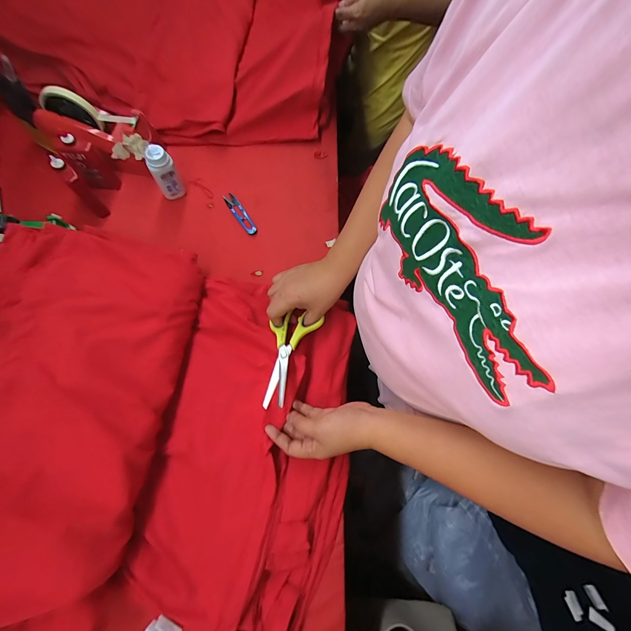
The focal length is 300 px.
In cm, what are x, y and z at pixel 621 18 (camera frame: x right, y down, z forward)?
(13.6, -13.2, 13.3)

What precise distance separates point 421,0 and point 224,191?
0.617m

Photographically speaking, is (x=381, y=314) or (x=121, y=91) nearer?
(x=381, y=314)

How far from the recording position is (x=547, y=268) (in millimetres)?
174

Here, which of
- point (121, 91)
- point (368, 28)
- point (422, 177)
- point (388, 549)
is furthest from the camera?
point (388, 549)

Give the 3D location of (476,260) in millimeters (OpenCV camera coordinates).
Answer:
(114, -39, 212)

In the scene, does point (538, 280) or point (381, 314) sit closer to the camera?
point (538, 280)

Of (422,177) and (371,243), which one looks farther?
(371,243)

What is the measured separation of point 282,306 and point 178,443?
265 millimetres

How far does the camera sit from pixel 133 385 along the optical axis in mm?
420

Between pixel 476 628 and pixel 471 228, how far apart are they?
963 millimetres

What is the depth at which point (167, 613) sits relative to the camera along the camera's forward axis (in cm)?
37.8

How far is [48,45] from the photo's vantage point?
0.596m

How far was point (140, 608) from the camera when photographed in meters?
0.405

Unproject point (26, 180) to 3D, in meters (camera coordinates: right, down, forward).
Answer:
(-0.562, -0.263, 0.583)

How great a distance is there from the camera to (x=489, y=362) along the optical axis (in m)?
0.207

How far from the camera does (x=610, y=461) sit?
0.175m

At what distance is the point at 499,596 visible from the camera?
0.672 metres

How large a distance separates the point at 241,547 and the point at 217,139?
720mm

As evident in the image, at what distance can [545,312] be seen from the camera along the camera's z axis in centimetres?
17.4

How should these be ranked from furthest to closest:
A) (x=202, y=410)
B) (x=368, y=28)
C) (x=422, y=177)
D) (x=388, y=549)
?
(x=388, y=549) > (x=368, y=28) > (x=202, y=410) > (x=422, y=177)

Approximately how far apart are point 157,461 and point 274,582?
243mm

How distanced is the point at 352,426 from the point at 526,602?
672 millimetres
